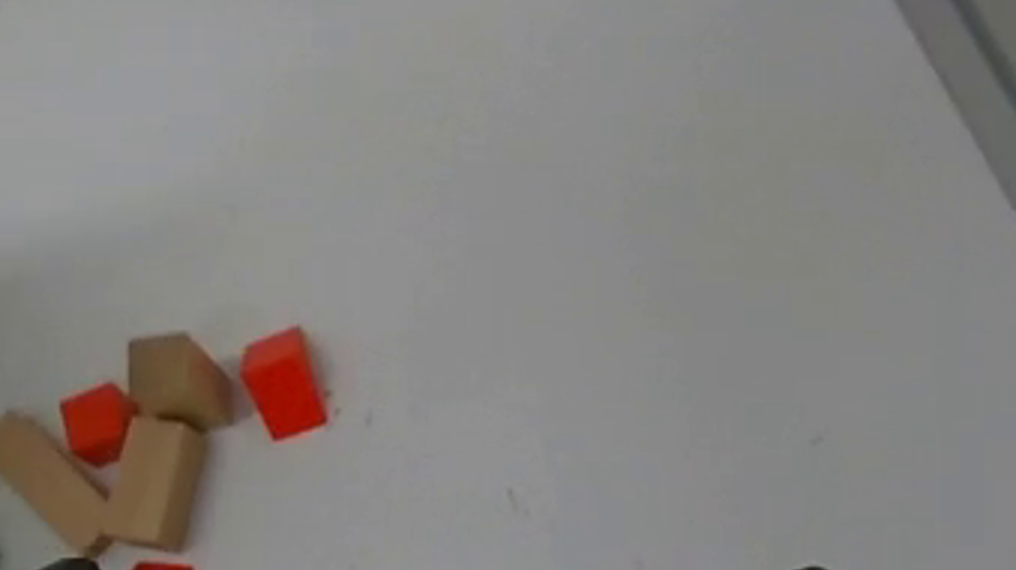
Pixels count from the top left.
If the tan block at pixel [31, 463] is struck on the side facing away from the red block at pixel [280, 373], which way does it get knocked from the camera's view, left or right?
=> right
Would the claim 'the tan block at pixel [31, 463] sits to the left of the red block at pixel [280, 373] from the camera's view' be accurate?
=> yes
